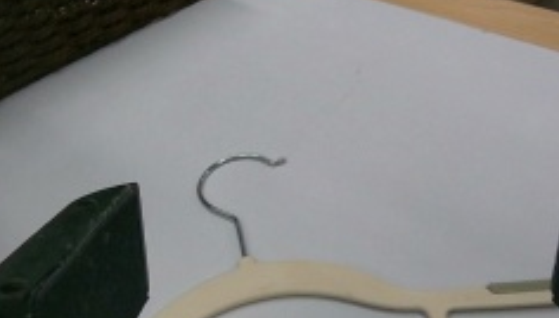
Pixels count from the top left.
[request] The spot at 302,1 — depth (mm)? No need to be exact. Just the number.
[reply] 447
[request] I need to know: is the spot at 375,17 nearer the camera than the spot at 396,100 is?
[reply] No.
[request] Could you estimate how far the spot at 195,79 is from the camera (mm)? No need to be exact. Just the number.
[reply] 374
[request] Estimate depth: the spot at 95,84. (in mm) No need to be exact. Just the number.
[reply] 382
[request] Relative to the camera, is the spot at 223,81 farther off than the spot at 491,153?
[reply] Yes.
